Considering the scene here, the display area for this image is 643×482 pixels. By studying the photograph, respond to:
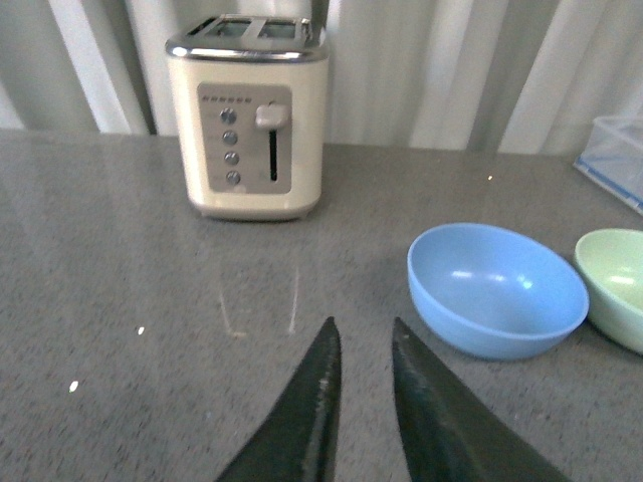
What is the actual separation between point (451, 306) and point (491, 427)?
0.965ft

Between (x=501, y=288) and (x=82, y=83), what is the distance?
65.9 centimetres

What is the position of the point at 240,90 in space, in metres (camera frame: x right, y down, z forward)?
(-0.072, -0.140, 0.359)

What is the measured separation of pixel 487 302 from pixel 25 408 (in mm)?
354

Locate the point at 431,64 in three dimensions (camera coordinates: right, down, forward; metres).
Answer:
(0.163, -0.270, 0.590)

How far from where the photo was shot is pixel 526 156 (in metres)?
0.665

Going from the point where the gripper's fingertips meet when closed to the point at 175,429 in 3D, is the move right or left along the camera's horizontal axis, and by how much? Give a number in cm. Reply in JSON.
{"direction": "left", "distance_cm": 10.1}

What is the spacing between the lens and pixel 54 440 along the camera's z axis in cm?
24.3

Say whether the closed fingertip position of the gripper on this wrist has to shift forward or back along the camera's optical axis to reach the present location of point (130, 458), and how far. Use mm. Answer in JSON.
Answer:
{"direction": "forward", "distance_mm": 134}

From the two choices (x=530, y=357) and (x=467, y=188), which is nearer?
(x=530, y=357)

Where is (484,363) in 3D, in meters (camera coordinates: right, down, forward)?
(0.125, 0.089, 0.306)

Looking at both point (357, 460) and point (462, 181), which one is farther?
point (462, 181)

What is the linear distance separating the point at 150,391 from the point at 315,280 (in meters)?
0.167

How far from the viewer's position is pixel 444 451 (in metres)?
0.066

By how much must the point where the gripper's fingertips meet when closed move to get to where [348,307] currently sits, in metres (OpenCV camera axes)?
(0.014, 0.031, 0.247)

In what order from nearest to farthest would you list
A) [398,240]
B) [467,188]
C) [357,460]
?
[357,460]
[398,240]
[467,188]

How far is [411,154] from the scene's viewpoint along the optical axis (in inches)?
25.65

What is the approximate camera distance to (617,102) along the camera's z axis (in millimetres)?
639

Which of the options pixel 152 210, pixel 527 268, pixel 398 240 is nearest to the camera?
pixel 527 268

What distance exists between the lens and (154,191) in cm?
51.0

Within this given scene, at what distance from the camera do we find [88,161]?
57.7cm

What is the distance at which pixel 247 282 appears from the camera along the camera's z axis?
1.216 ft

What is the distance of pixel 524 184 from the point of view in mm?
577

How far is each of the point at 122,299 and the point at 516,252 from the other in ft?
1.140

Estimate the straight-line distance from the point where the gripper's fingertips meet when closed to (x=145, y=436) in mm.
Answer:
211

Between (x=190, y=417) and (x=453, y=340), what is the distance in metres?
0.187

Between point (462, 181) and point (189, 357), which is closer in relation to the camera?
point (189, 357)
